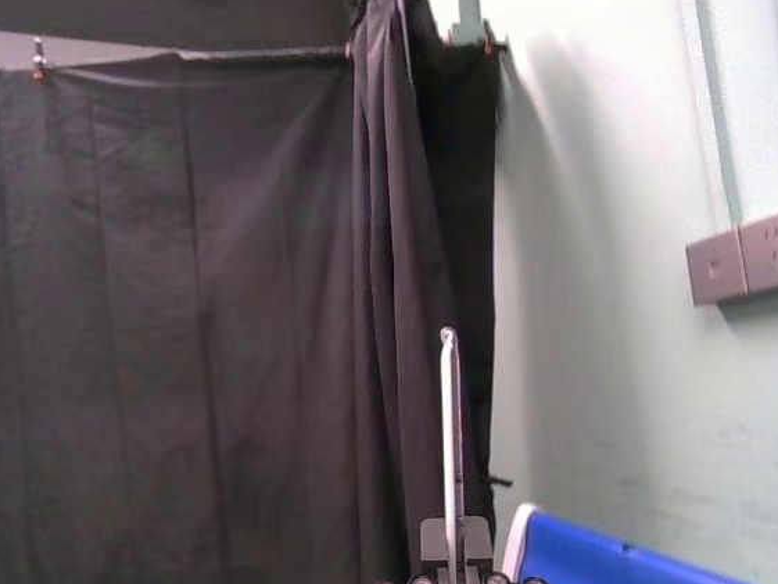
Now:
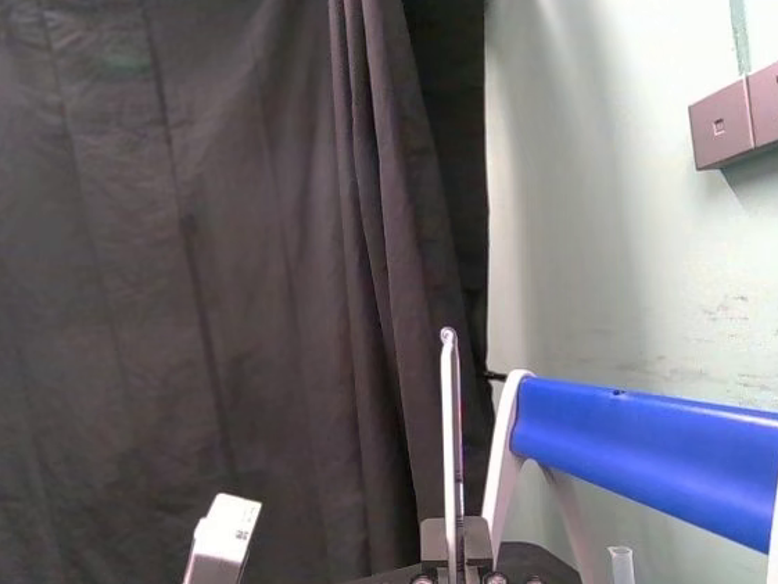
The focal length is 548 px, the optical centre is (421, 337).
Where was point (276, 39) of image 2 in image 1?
[303, 155]
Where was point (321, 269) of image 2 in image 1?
[330, 369]
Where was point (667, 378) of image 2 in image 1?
[670, 498]
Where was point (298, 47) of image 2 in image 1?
[323, 163]
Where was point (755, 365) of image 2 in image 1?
[756, 495]
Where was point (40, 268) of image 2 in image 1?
[58, 357]
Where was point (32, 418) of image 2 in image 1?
[29, 507]
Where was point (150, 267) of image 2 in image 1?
[165, 360]
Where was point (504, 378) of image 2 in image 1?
[505, 483]
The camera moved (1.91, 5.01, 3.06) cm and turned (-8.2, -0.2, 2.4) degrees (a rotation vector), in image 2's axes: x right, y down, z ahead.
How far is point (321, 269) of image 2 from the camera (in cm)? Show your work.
Same point in image 1: (330, 369)
Lens distortion: small
Without the rotation = (330, 369) rotated by (8.2, 0.2, -2.4) degrees = (332, 294)
Disparity in y = 294 - 269 = 25 px
Pixels from centre = 294 - 337 = -43 px
Depth = (focal length * move down - pixels from centre * move ahead) / disparity = (548 * 5.01 - (-43) * 3.06) / 25 = (2745.48 - (-131.58)) / 25 = 2877.06 / 25 = 115.1 cm
